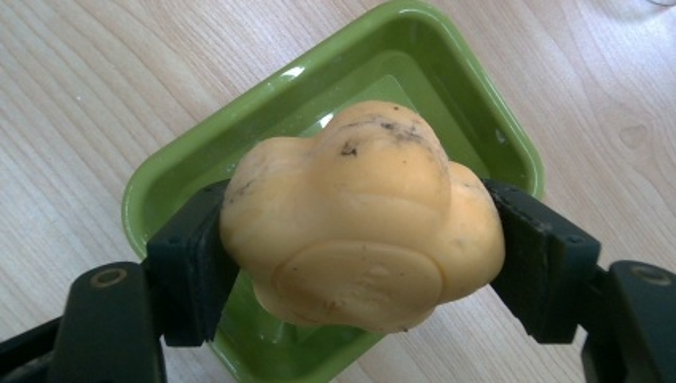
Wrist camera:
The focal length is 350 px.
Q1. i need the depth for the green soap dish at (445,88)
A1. 137 millimeters

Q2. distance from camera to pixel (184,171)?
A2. 118 millimeters

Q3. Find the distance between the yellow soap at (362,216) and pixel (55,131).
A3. 145 millimeters

